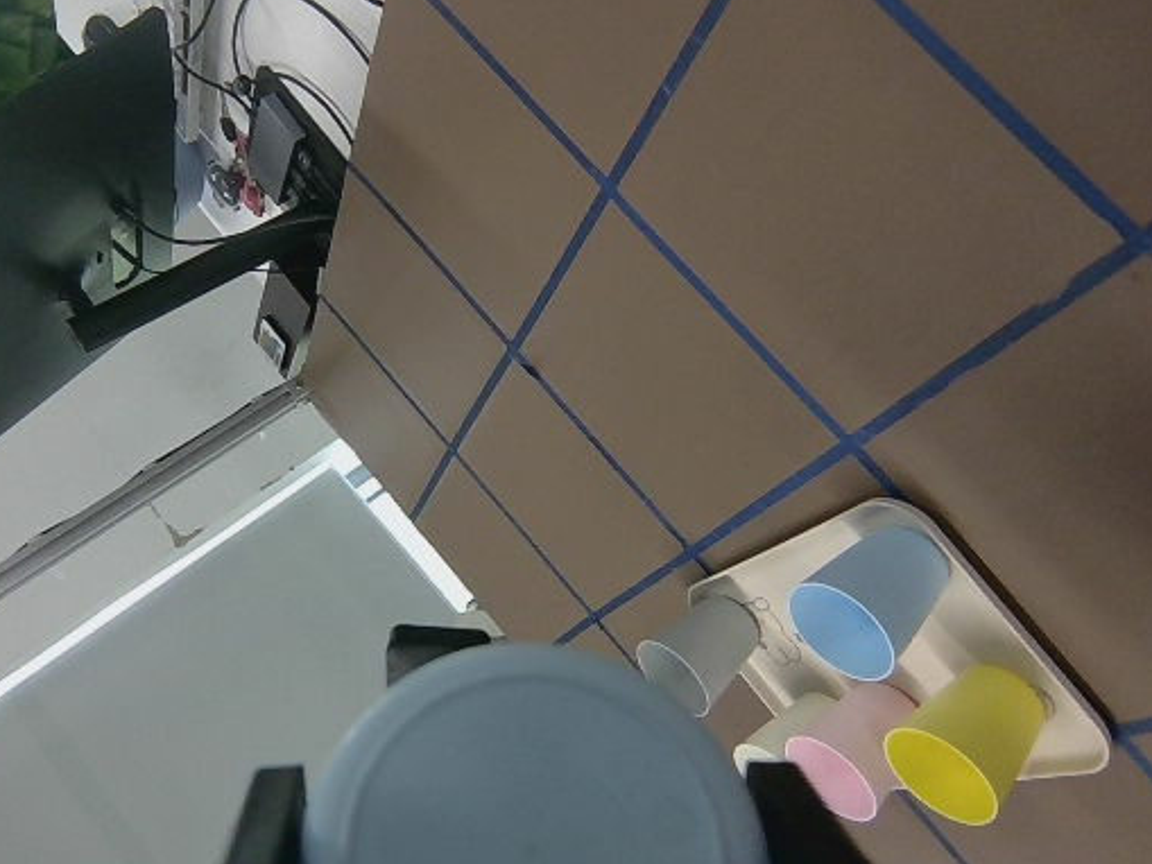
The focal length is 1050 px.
Operator: What's the camera's distance to the tray (centimetres)?
Robot: 69.2
Operator: Now find how far the tray at (972, 627) is from the IKEA cup at (956, 752). [centimetres]
Robot: 9.0
Operator: What's the biggest dimension of the IKEA cup at (956, 752) (centimetres)?
Robot: 10.3
